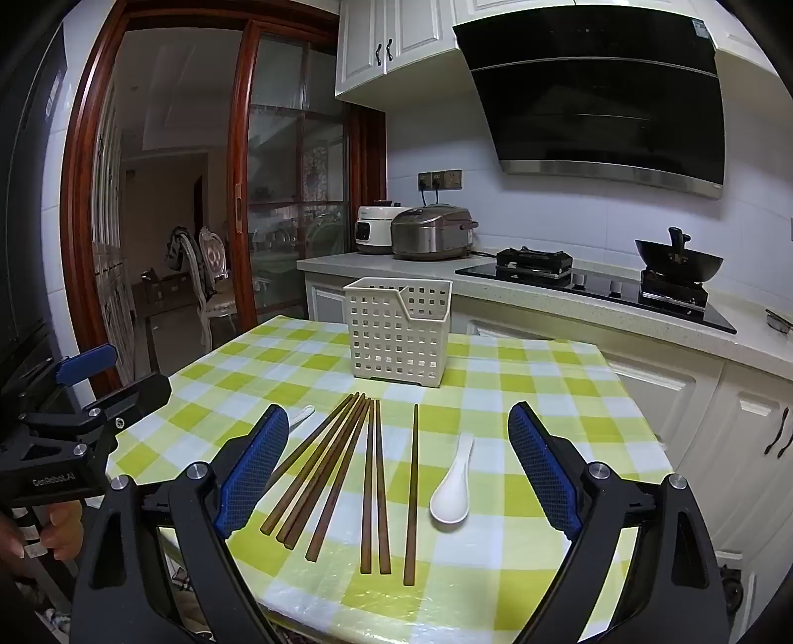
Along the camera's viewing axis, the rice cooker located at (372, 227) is 129.7 centimetres out.
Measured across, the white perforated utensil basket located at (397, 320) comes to 14.7 centimetres.
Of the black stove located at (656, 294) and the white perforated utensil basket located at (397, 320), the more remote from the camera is the black stove.
